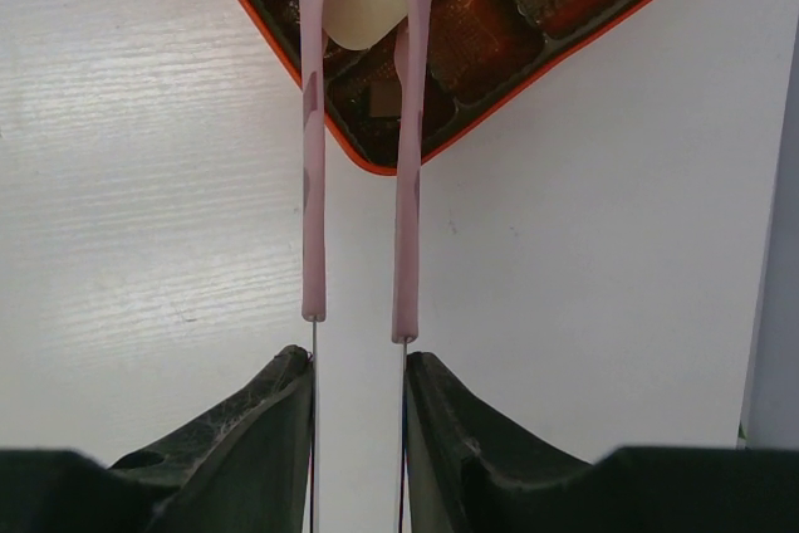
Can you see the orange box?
Yes

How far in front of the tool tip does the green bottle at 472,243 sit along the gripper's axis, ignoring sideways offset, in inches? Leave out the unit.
Not in frame

